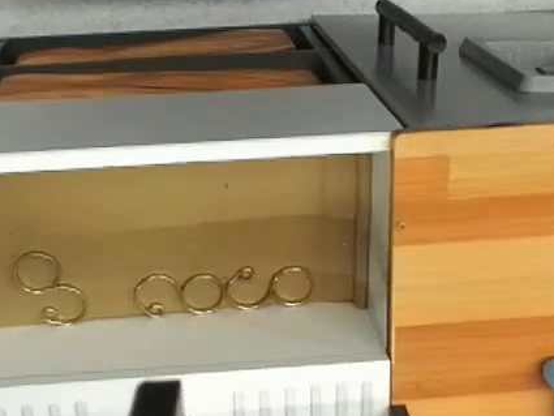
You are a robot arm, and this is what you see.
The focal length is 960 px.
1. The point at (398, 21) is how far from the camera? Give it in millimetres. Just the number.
864
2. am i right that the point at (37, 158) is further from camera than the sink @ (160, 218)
no
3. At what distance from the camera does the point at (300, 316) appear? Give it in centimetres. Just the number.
75.9
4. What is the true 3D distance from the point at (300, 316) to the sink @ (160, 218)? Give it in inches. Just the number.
5.3
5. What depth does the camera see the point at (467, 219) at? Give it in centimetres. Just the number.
66.4
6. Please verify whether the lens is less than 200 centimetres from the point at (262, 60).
yes
